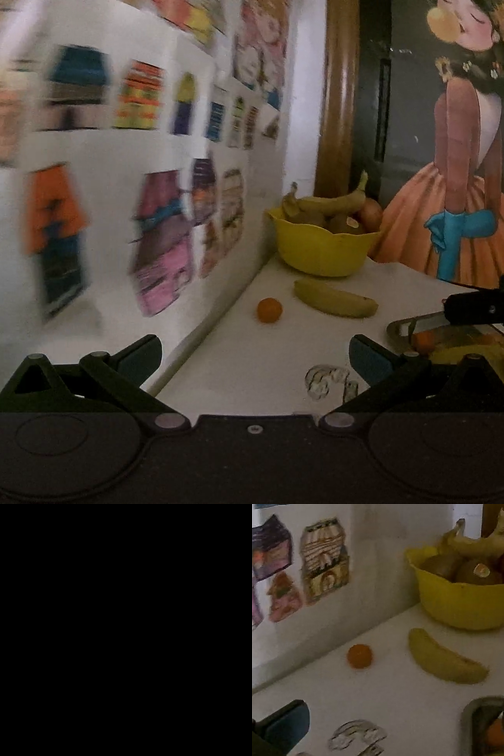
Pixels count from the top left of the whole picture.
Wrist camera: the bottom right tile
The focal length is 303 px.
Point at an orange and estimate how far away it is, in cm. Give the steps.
Location: (359, 655)
Edge pixels: (346, 656), (372, 656)
Size in pixels = 372 - 346 = 26 px
True size ~ 3.4 cm
Distance = focal length * true size / size in pixels = 303 * 3.4 / 26 = 39.6 cm
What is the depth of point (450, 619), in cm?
45.4
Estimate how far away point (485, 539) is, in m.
0.410
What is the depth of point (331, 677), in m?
0.374
